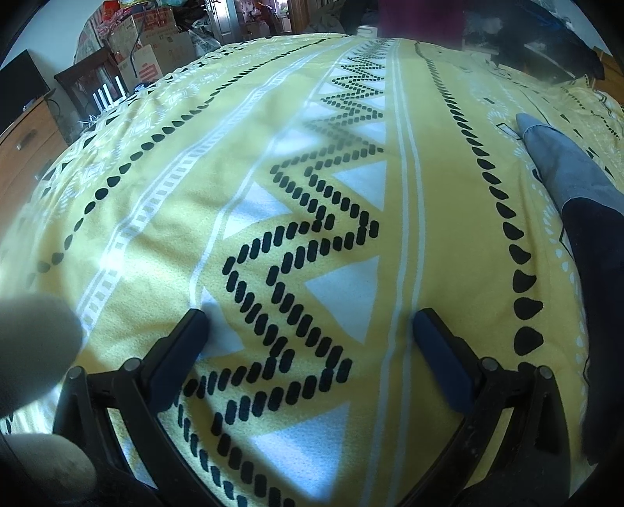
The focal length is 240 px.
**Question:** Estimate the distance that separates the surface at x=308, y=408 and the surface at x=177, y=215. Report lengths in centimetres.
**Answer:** Approx. 13.5 cm.

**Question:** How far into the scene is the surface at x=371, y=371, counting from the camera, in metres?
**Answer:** Approx. 0.088 m.

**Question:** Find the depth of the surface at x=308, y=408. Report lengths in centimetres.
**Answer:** Approx. 8.2 cm.

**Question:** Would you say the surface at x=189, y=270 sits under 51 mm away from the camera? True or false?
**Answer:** False.

